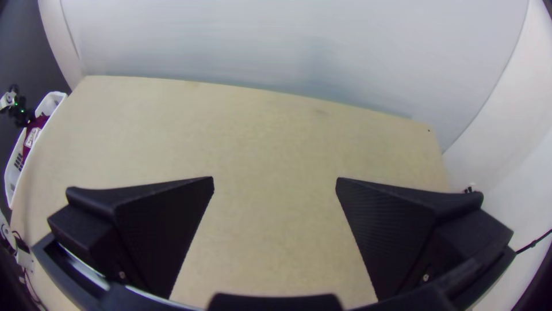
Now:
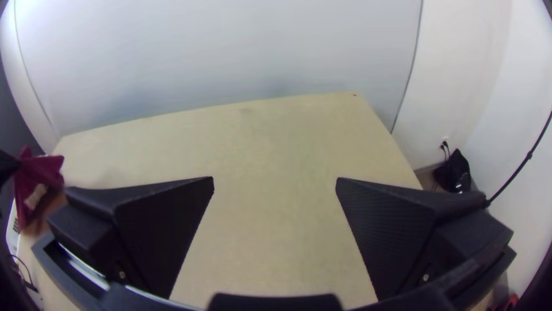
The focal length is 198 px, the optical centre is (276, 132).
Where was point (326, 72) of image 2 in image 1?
[404, 92]
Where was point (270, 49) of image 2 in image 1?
[359, 49]
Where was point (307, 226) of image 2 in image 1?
[363, 278]
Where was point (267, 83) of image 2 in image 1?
[342, 83]
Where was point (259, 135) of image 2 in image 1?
[334, 156]
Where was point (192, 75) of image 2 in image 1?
[259, 49]
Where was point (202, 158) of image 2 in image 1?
[263, 167]
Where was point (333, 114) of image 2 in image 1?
[409, 151]
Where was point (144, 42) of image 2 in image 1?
out of view
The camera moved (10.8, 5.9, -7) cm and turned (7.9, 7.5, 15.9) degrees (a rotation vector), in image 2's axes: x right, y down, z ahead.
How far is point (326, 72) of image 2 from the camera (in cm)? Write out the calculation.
Match in image 1: (404, 92)
Lens distortion: too large to triangulate
Depth by eye ≈ 60.7 cm
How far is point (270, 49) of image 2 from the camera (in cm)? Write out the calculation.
Match in image 1: (359, 49)
Lens distortion: too large to triangulate
Depth by eye ≈ 54.3 cm
